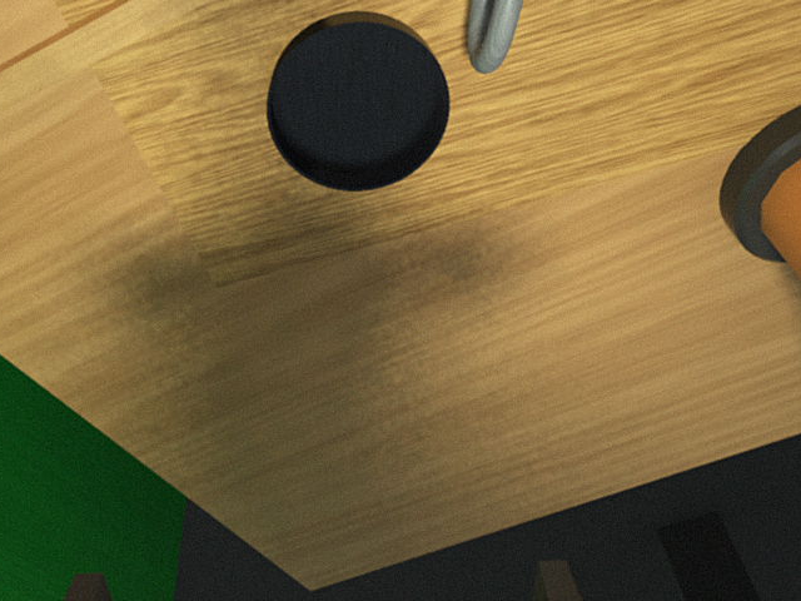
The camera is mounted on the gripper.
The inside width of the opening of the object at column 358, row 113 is 7.7 cm.
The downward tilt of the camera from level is 47°.
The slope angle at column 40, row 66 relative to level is 0°.
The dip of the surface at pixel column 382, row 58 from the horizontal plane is 0°.
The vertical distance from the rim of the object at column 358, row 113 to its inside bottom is 1.1 cm.
